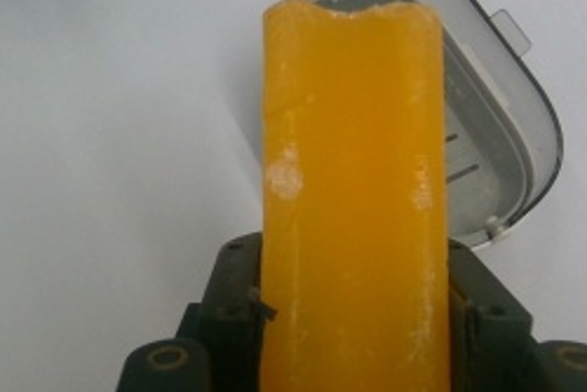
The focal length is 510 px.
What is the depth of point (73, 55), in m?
0.249
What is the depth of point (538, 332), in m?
0.232
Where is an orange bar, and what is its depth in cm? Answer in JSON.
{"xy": [355, 259], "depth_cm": 8.1}
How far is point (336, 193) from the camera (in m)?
0.082
